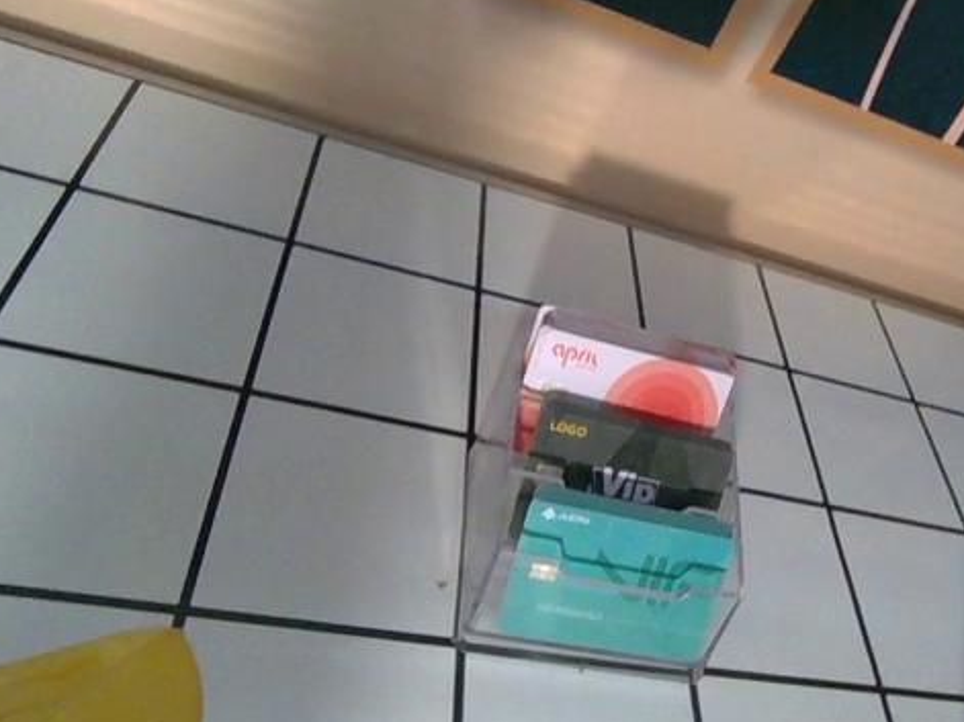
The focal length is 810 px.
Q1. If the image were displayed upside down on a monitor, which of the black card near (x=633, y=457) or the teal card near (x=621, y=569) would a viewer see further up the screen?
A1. the teal card

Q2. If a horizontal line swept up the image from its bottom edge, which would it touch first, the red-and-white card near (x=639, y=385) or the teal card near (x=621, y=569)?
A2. the teal card

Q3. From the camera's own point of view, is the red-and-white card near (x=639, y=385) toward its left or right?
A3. right

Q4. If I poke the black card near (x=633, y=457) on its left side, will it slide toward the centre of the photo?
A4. no

